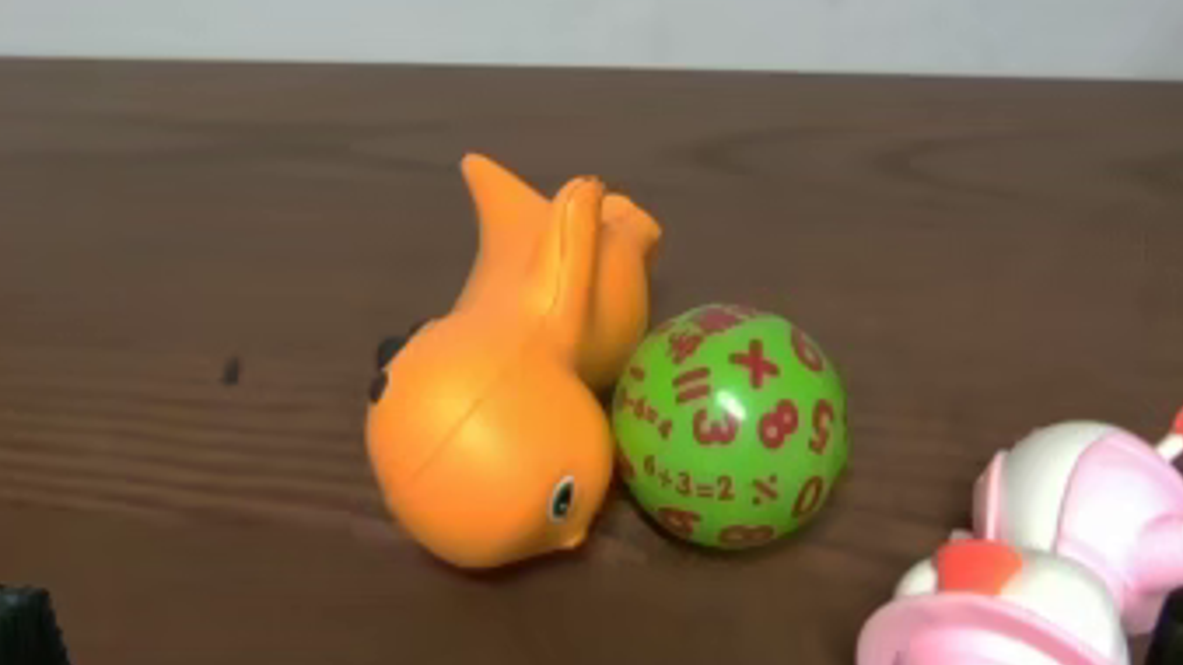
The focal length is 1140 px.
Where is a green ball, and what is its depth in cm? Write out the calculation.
Location: (726, 397)
Opposite edges: (729, 306), (729, 547)
Size in pixels = 547 - 306 = 241 px
Real size ~ 6.5 cm
Distance = focal length * real size / size in pixels = 1140 * 6.5 / 241 = 30.7 cm
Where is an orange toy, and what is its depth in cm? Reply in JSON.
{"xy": [484, 425], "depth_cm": 29.5}
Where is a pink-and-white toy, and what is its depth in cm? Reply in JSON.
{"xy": [988, 659], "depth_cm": 24.4}
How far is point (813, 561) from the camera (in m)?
0.324
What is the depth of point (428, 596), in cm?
31.7
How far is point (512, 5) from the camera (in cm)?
63.1
